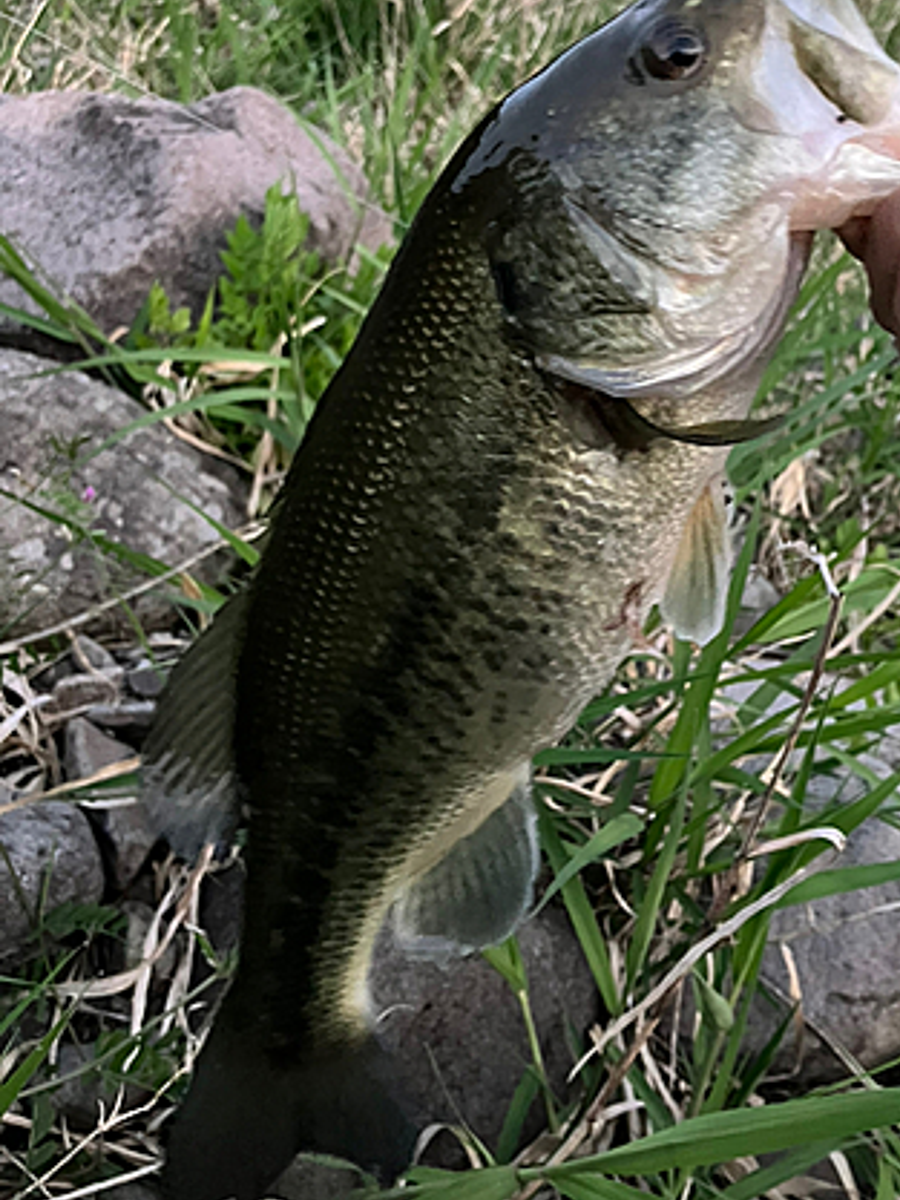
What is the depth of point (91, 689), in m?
0.480
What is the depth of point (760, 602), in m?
0.599
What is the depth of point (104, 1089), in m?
0.373
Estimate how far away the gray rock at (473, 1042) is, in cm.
41.5
